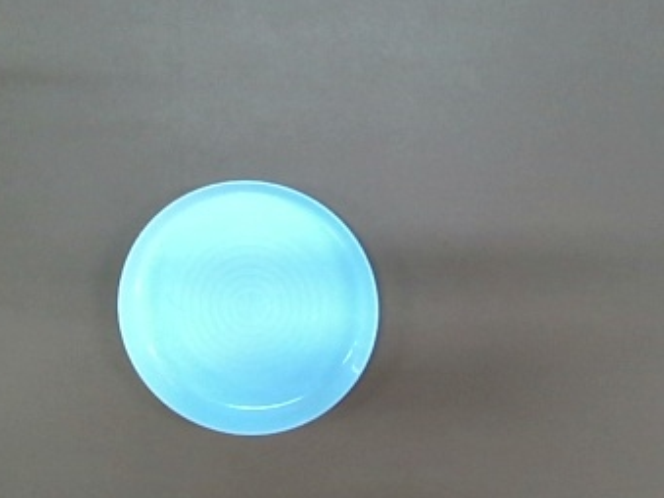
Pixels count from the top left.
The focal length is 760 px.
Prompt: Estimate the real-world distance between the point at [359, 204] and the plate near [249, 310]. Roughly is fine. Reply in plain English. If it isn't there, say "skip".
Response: The actual distance between the point at [359, 204] and the plate near [249, 310] is close to 11 centimeters.

